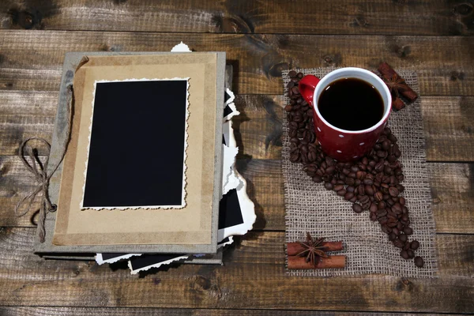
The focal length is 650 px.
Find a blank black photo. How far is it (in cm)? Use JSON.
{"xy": [137, 144], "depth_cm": 73.2}
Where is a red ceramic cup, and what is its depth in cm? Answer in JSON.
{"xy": [335, 134], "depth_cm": 69.0}
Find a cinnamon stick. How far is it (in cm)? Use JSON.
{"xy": [320, 264], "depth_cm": 74.8}
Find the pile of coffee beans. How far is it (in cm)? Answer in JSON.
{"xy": [355, 175], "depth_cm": 75.2}
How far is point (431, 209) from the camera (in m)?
0.77
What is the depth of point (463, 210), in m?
0.77
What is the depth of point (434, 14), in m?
0.84
